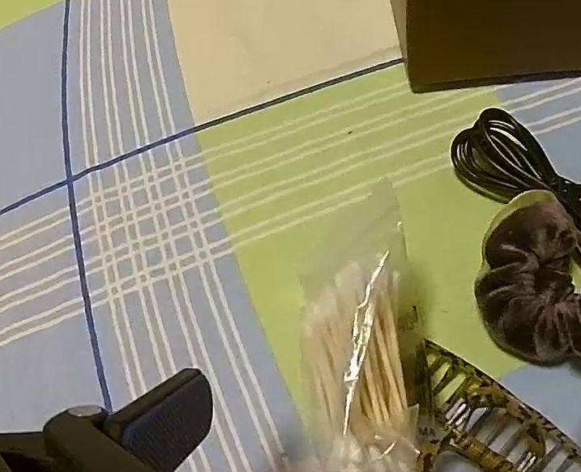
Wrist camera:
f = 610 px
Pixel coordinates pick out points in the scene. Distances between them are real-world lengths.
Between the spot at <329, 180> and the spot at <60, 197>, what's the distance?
Straight line: 13.9 centimeters.
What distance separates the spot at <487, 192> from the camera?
25.5 centimeters or so.
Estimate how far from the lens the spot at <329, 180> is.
The camera is 27.3 centimeters from the spot at <329, 180>.
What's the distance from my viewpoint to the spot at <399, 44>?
Maybe 31.1 centimeters.
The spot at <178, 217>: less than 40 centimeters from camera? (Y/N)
Y.
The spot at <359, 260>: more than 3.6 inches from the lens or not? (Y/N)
Y.
